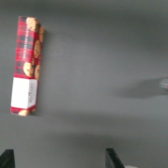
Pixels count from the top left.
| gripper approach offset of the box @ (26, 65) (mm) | 242 |
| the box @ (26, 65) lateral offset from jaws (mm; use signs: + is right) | -95 |
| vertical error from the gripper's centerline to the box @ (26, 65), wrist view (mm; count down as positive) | -96 |
